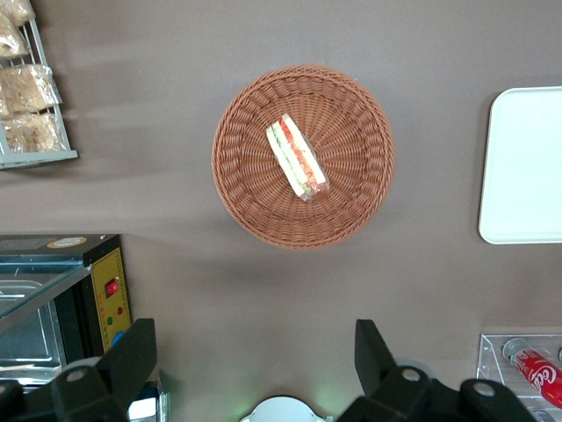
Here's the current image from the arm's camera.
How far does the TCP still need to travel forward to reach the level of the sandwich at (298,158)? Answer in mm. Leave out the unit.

357

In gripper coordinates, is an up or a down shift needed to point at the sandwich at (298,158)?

up

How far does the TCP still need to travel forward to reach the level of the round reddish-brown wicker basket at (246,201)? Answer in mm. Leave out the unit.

442

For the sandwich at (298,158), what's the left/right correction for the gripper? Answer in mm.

right: 36

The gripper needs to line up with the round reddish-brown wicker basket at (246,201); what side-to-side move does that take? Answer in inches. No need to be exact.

left: 2

